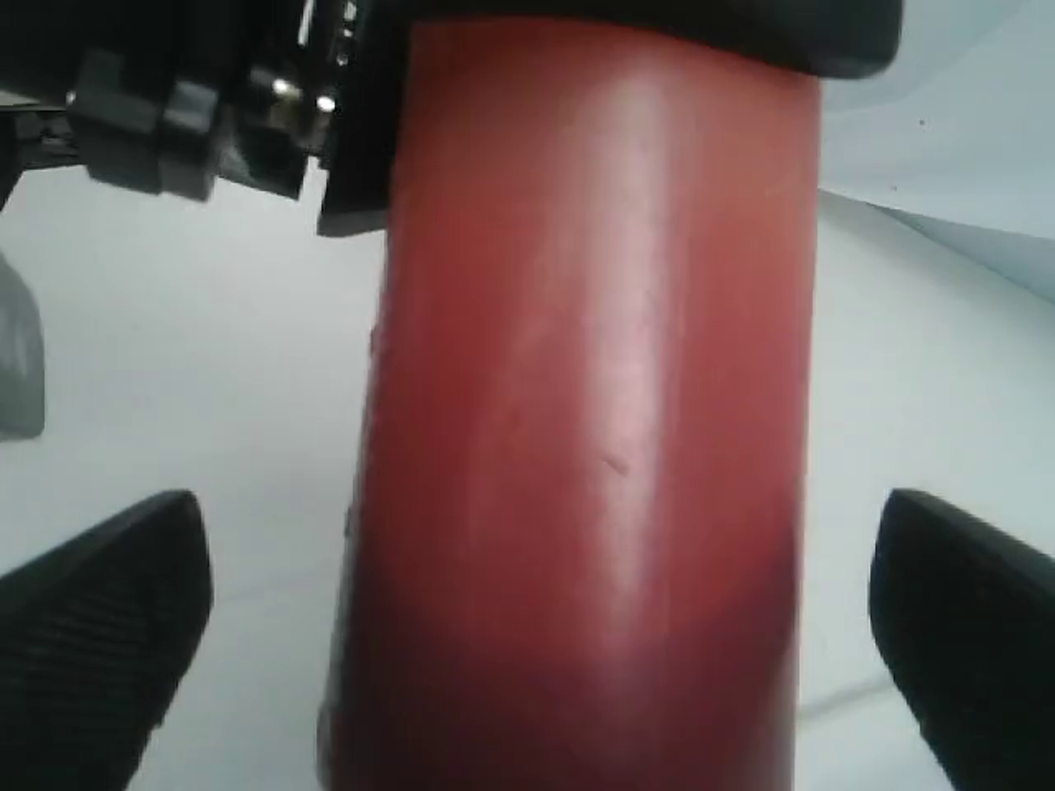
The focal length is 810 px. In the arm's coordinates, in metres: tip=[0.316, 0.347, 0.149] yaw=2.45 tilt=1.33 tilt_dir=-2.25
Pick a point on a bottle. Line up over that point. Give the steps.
Bottle: pixel (592, 429)
Spot straight below the gripper: (537, 590)
Error right in the image ~ 0.006 m
Error up in the image ~ -0.011 m, after correcting for the viewing angle (in raw pixels, the point is above the landing spot)
Image right, in the arm's axes = (cos(yaw), sin(yaw)) = (cos(2.45), sin(2.45)) = (-0.770, 0.638)
Image up, in the arm's axes = (-sin(yaw), cos(yaw)) = (-0.638, -0.770)
Move = error right * image right + error up * image up = 0.006 * (-0.770, 0.638) + (-0.011) * (-0.638, -0.770) = (0.002, 0.012) m
New position = tip + move = (0.316, 0.347) + (0.002, 0.012) = (0.318, 0.359) m
Distance to move = sqrt(0.002**2 + 0.012**2) = 0.012 m
Lined up before the move (within 0.02 m)? 0.012 < 0.02, so yes
